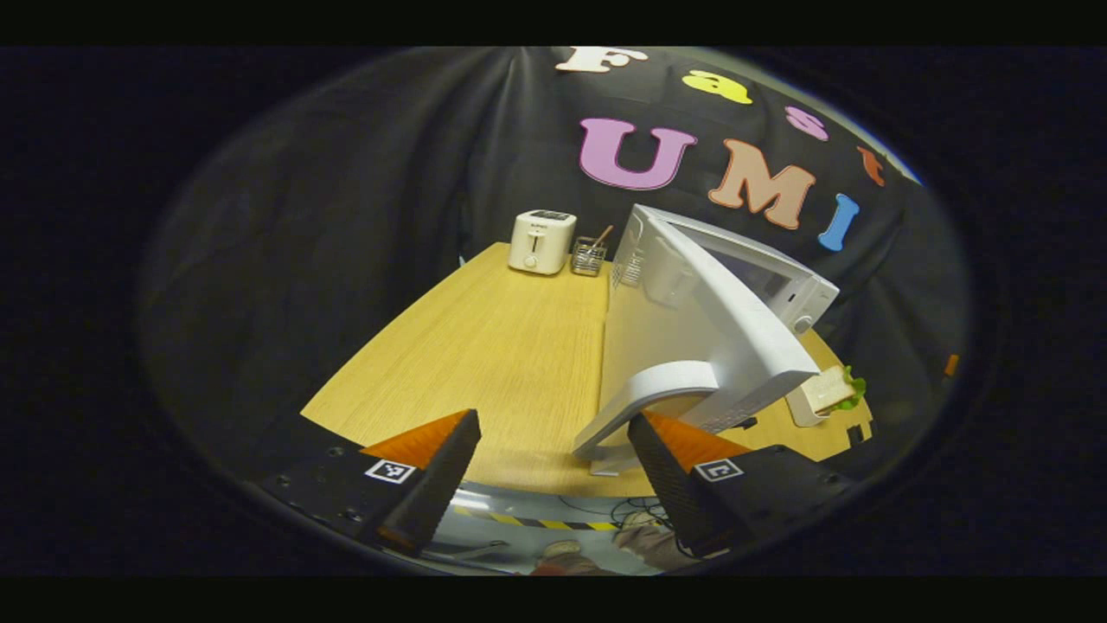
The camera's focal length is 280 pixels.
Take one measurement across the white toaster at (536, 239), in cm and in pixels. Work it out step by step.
Actual size ≈ 13.0 cm
Edge pixels: (512, 235), (569, 246)
Apparent size = √((569 − 512)² + (246 − 235)²) = 58 px
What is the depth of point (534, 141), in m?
0.622
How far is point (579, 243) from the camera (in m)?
0.679
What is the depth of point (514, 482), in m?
0.225
